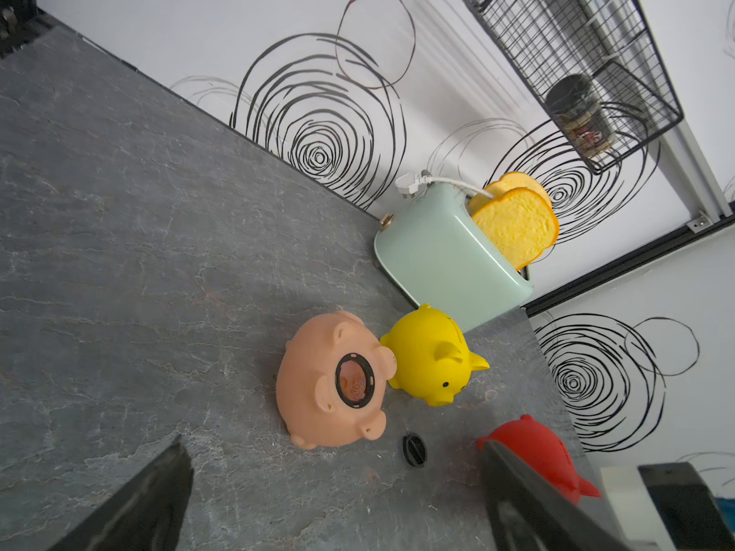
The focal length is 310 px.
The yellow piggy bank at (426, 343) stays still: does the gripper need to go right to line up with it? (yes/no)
yes
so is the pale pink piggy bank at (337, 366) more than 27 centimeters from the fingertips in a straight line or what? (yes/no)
no
